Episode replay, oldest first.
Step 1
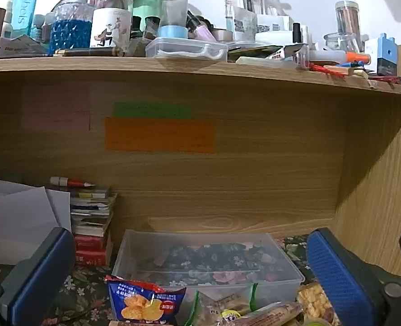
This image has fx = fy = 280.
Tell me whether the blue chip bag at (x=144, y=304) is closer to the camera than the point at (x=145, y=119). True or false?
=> True
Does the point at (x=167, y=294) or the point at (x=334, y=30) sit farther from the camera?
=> The point at (x=334, y=30)
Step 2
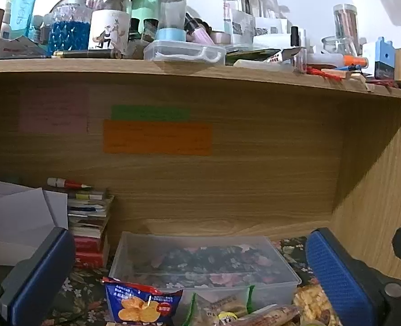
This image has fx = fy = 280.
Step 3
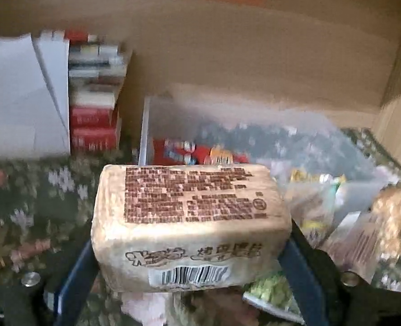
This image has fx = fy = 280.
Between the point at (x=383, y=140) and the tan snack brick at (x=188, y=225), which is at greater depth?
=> The point at (x=383, y=140)
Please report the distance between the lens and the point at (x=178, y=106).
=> Approx. 13.0 inches
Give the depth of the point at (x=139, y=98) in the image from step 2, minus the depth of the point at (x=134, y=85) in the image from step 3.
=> 3.7 inches
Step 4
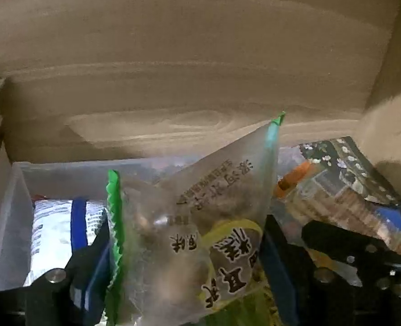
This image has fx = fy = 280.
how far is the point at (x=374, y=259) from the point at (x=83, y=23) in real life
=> Approx. 10.5 inches
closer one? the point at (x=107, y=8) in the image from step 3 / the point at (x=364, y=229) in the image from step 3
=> The point at (x=364, y=229) in the image from step 3
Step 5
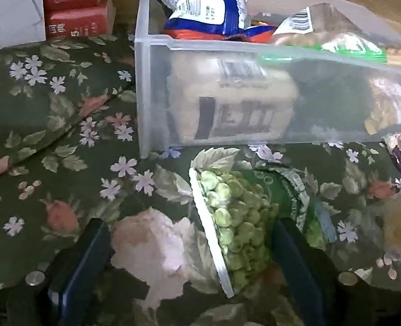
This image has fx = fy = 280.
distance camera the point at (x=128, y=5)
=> Approx. 11.7 inches
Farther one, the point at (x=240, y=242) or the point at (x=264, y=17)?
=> The point at (x=264, y=17)
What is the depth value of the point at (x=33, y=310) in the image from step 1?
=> Approx. 2.5 inches
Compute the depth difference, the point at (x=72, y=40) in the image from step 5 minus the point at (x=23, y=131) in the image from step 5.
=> Approx. 1.3 inches
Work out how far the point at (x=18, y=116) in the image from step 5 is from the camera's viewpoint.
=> Approx. 6.2 inches
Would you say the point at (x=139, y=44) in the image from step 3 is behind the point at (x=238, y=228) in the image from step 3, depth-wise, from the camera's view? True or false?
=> True
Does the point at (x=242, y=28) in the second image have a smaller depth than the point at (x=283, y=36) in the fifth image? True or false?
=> False
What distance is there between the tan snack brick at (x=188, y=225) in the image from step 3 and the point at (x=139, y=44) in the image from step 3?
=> Approx. 13.2 inches
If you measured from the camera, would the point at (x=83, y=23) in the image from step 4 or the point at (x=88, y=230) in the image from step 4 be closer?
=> The point at (x=88, y=230) in the image from step 4
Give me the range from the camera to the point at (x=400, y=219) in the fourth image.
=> Approx. 5.6 inches
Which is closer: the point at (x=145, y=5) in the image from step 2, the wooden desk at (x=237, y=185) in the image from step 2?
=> The point at (x=145, y=5) in the image from step 2
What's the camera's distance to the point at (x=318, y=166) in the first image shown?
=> Approx. 22.9 inches
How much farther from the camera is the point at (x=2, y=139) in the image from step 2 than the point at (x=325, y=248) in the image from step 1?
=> 13.9 inches
